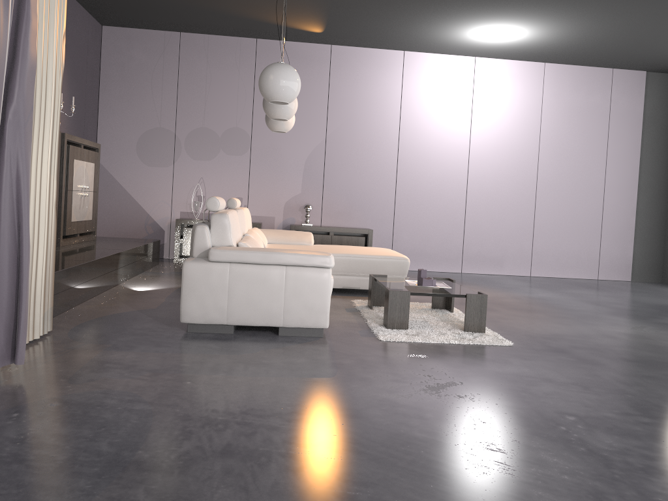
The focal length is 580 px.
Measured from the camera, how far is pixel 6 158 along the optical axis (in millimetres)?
2496

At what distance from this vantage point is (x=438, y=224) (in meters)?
8.01

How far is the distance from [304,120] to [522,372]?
5346 millimetres

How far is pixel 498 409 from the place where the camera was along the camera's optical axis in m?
2.51

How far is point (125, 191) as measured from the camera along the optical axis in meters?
7.62

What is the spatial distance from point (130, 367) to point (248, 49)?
5738 mm

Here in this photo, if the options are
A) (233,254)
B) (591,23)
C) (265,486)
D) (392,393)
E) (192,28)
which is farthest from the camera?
(192,28)

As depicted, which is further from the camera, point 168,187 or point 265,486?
point 168,187

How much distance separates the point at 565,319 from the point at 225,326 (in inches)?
114

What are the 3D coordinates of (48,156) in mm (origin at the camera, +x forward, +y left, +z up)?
(3158, 1560, 359)

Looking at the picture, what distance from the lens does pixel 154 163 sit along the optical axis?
764 centimetres

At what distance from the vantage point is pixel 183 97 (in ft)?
25.1

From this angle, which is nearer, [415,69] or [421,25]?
[421,25]

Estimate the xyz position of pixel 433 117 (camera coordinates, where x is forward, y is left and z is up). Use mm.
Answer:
(7950, -1369, 1443)

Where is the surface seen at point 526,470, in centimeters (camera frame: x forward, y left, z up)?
(193, -64, -83)

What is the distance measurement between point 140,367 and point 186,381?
316 mm

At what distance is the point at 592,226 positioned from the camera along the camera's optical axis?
8210 millimetres

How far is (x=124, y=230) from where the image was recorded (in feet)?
25.0

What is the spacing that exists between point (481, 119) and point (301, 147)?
253 centimetres

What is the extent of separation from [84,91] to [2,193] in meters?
5.02

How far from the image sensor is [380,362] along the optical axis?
10.4 feet

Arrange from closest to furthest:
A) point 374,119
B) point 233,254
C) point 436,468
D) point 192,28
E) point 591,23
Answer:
point 436,468, point 233,254, point 591,23, point 192,28, point 374,119
